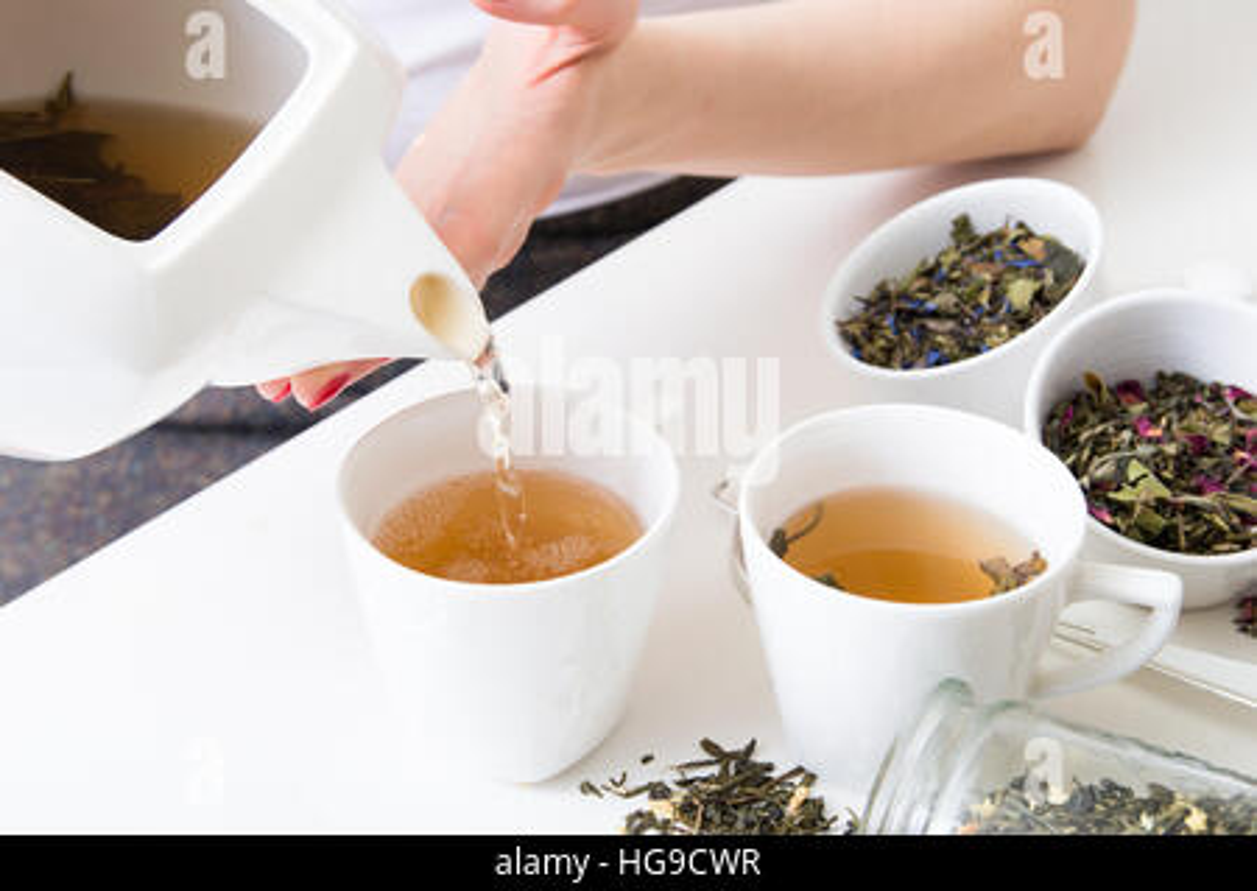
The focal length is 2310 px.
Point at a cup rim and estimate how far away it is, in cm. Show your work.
Position in the image: (515, 585)
Opposite edges: (336, 509), (677, 504)
Apparent size = sqrt((677 - 336)^2 + (509 - 504)^2) = 341 px
Actual size: about 8.2 cm
Depth = focal length * actual size / apparent size = 2310 * 8.2 / 341 = 55.5 cm
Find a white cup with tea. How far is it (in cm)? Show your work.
Position in the image: (895, 629)
Opposite edges: (750, 585), (1169, 573)
Apparent size = sqrt((1169 - 750)^2 + (585 - 573)^2) = 419 px
Actual size: about 10.3 cm
Depth = focal length * actual size / apparent size = 2310 * 10.3 / 419 = 56.8 cm
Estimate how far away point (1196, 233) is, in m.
0.75
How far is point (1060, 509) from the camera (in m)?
0.57
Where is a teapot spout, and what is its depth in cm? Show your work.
Position in the image: (350, 286)
Opposite edges: (219, 339), (453, 261)
Apparent size = sqrt((453 - 219)^2 + (339 - 261)^2) = 247 px
Actual size: about 5.6 cm
Depth = focal length * actual size / apparent size = 2310 * 5.6 / 247 = 52.4 cm
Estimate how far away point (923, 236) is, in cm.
72.2
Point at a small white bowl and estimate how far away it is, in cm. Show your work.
Position in the image: (925, 241)
Opposite edges: (847, 392), (1079, 194)
Apparent size = sqrt((1079 - 847)^2 + (392 - 194)^2) = 305 px
Actual size: about 9.3 cm
Depth = focal length * actual size / apparent size = 2310 * 9.3 / 305 = 70.4 cm
